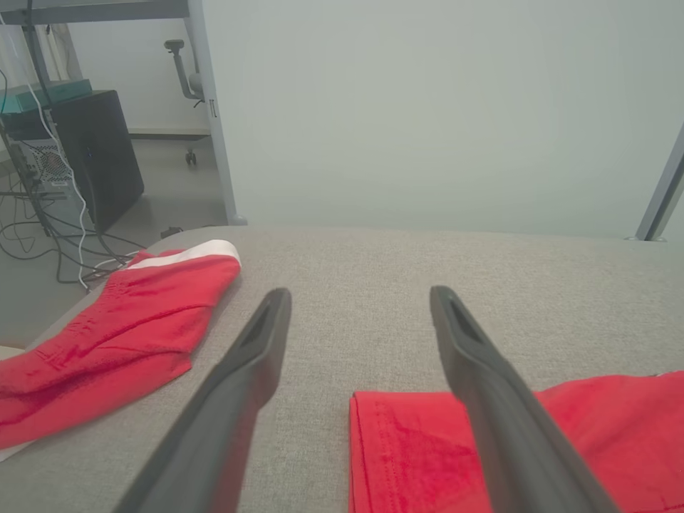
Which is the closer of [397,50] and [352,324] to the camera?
[352,324]

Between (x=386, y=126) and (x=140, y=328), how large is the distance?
62.1 centimetres

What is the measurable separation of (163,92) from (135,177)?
1310 mm

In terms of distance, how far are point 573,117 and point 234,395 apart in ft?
2.746

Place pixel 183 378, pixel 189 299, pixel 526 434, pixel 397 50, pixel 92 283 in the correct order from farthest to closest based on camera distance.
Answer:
pixel 92 283, pixel 397 50, pixel 189 299, pixel 183 378, pixel 526 434

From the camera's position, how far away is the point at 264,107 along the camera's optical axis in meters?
0.764

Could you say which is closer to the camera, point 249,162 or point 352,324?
point 352,324

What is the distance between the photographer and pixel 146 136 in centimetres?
299.0

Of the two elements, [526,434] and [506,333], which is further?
[506,333]

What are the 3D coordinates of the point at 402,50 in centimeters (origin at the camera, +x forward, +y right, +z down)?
(67.2, 11.4, -39.0)

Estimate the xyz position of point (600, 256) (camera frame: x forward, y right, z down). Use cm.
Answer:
(42.8, 33.4, -0.1)

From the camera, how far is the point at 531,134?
706 mm

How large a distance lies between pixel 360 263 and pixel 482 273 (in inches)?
5.51

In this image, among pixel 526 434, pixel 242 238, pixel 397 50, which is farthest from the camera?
pixel 397 50

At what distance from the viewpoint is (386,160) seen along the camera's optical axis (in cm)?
78.1

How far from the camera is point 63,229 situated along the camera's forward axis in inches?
52.79

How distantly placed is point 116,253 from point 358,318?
1.239 metres

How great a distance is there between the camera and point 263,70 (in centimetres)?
72.9

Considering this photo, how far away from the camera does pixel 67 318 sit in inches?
15.95

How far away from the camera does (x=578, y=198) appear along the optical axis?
753 mm

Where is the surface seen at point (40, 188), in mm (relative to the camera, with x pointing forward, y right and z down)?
(1280, -1063, -240)

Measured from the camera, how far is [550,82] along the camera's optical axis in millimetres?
655

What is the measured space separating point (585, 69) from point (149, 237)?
1459 mm
